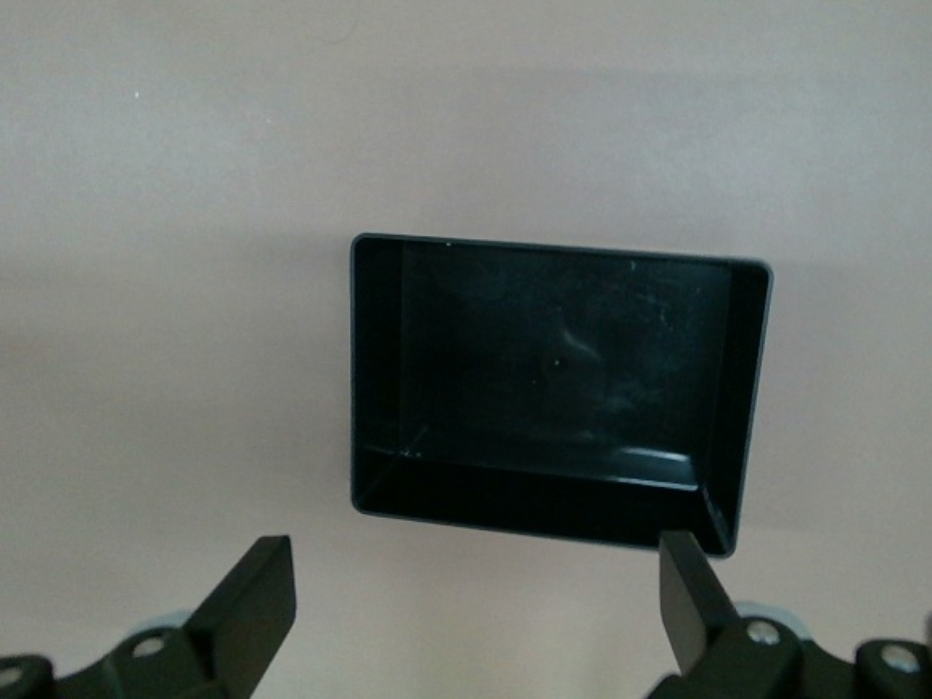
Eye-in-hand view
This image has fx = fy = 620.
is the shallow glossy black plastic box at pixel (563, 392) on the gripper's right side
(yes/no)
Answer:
yes
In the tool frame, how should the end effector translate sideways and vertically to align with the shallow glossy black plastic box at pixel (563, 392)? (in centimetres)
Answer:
It's 5.8 centimetres to the right and 6.4 centimetres down in the gripper's frame.
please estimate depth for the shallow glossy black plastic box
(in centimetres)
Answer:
Close to 59.7 centimetres.
